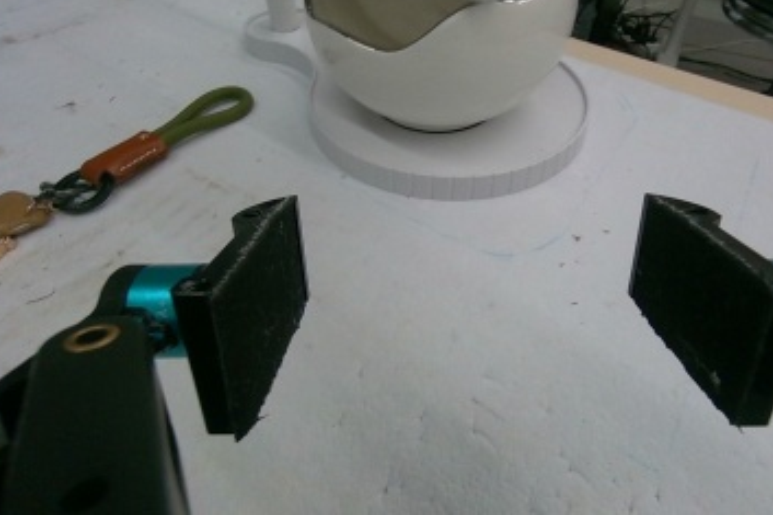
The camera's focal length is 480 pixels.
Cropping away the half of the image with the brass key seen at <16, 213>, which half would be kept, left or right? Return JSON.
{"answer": "right"}
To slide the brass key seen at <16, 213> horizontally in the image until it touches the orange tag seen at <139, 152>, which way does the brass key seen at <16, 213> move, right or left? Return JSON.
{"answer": "right"}
